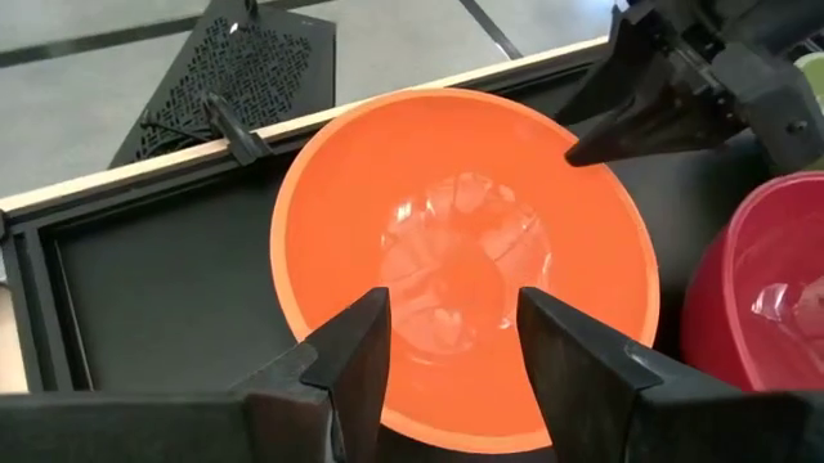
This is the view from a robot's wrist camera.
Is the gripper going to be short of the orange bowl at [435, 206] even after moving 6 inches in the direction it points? Yes.
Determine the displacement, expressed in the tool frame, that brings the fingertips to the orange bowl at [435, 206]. Right: 0.2 inches, down: 1.2 inches, forward: 8.3 inches.
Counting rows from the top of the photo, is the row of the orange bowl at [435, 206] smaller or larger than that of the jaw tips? Smaller.
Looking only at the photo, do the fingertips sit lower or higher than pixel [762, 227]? Lower.
